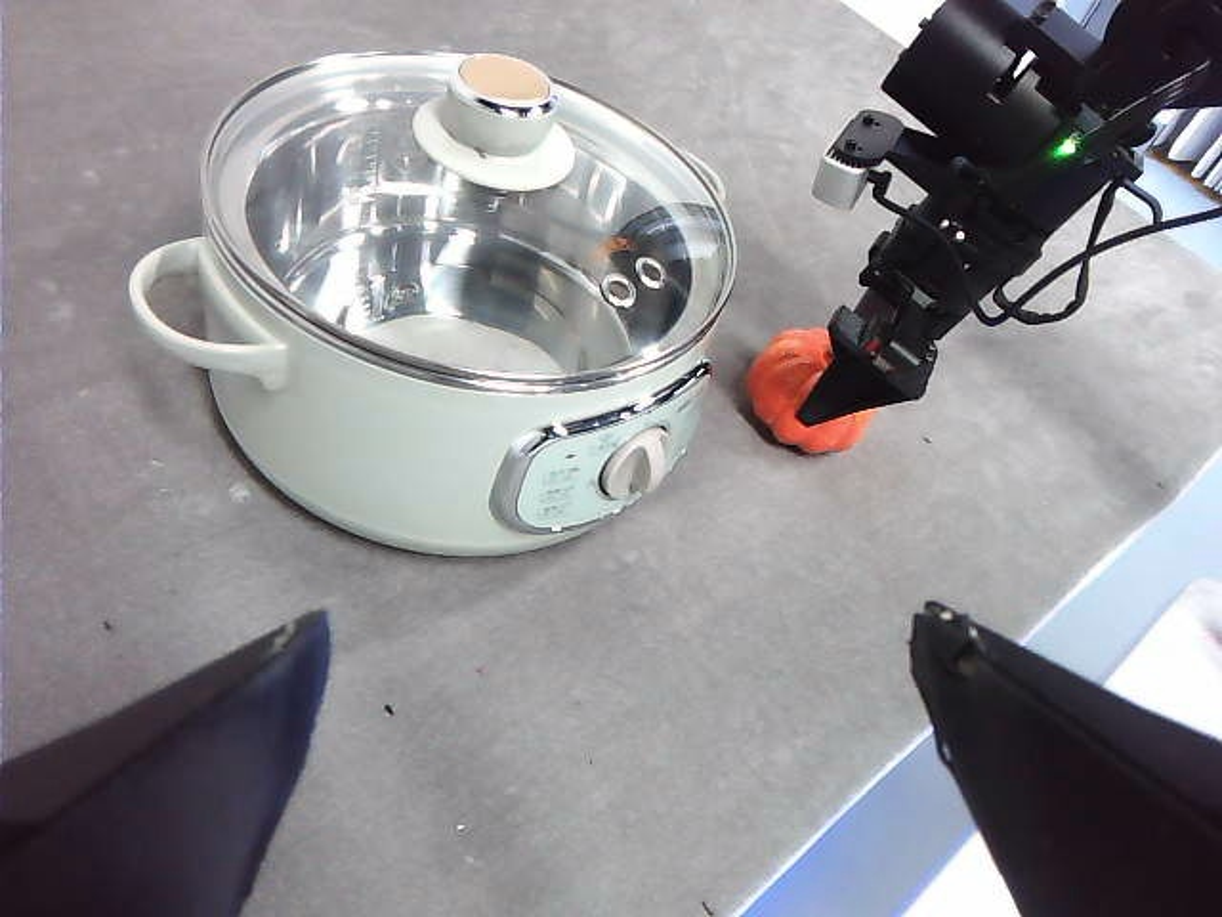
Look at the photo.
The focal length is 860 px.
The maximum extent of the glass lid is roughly 23.9 cm.
